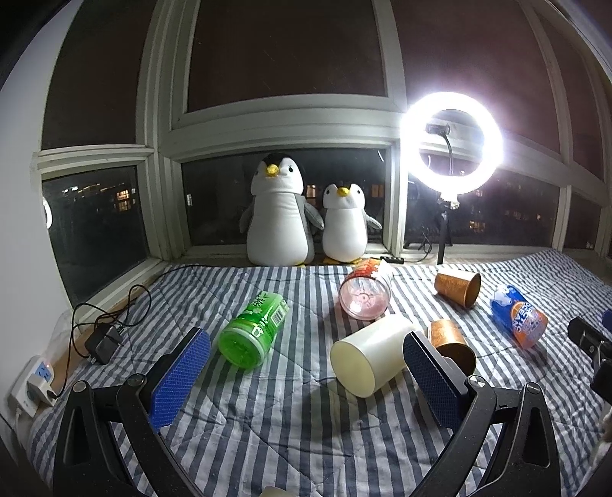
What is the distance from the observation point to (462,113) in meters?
0.47

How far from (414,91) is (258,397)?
31.52 inches

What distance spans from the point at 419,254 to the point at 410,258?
0.04 m

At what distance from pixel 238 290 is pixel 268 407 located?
0.978ft

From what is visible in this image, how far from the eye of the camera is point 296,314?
1.338 feet

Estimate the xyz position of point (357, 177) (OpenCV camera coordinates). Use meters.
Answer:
(0.146, -0.242, 0.651)

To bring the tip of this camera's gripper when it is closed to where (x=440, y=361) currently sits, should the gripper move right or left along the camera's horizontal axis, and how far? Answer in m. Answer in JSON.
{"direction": "right", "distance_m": 0.055}

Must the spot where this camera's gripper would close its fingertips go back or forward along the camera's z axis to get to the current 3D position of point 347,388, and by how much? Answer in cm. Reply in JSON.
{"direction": "forward", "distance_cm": 12.3}

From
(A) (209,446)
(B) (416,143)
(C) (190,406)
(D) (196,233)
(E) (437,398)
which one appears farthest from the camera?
(D) (196,233)

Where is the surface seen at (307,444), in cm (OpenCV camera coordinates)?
(0.0, 18.6, 18.4)

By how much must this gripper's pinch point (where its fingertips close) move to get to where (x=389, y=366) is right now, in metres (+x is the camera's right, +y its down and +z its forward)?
(0.089, 0.080, 0.095)

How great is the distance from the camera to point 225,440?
0.18 meters

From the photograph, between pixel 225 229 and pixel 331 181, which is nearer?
pixel 331 181

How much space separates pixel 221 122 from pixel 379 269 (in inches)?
22.23

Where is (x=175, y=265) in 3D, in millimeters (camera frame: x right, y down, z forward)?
(-372, 14, 591)

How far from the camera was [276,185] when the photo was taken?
0.54 meters

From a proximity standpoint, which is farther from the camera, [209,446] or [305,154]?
[305,154]

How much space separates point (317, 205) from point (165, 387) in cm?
63.5

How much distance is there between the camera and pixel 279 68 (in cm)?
50.2

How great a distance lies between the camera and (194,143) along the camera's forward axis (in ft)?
1.87

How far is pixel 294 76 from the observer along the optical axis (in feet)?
1.68

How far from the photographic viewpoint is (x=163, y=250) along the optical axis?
0.68 metres

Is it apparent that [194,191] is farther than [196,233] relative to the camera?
No

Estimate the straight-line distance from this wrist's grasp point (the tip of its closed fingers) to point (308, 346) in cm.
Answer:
22.1

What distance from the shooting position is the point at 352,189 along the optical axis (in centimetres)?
56.3

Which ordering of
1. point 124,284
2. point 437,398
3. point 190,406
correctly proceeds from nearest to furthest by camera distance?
point 437,398 → point 190,406 → point 124,284

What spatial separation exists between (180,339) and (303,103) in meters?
0.61
